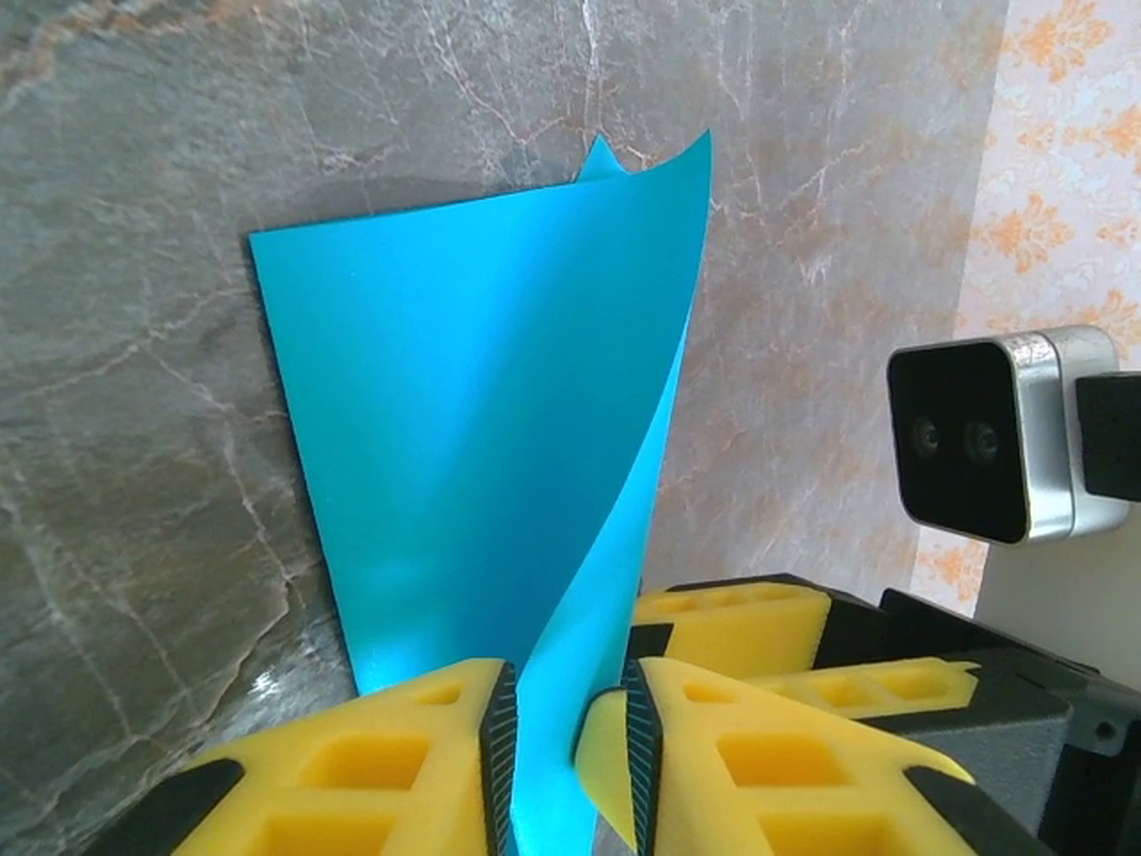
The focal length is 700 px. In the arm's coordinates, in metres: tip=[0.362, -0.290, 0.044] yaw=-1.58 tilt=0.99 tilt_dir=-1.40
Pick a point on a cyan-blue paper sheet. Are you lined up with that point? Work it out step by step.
Cyan-blue paper sheet: pixel (482, 352)
Going straight down, the gripper lands at: (428, 627)
Error right in the image ~ 0.015 m
Error up in the image ~ 0.041 m
Image right, in the arm's axes = (cos(yaw), sin(yaw)) = (cos(-1.58), sin(-1.58)) = (-0.009, -1.000)
Image up, in the arm's axes = (-sin(yaw), cos(yaw)) = (1.000, -0.009)
Move = error right * image right + error up * image up = 0.015 * (-0.009, -1.000) + 0.041 * (1.000, -0.009) = (0.041, -0.015) m
Goal = tip + move = (0.362, -0.290) + (0.041, -0.015) = (0.403, -0.305) m
Length of the move = sqrt(0.041**2 + (-0.015)**2) = 0.044 m
Lined up (within 0.02 m)? 0.044 >= 0.02, so no
